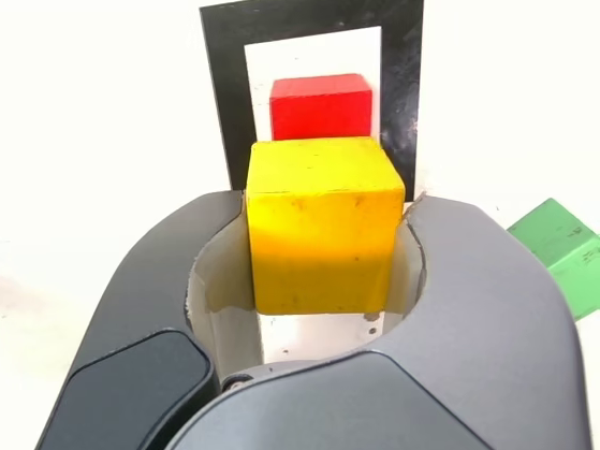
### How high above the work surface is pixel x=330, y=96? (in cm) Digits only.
4.1

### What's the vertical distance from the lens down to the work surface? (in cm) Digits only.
21.0

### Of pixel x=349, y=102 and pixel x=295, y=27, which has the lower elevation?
pixel x=295, y=27

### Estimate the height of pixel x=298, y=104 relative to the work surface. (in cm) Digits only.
4.1

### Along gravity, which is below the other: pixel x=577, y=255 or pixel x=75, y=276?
pixel x=75, y=276

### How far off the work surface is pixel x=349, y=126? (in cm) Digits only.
4.1

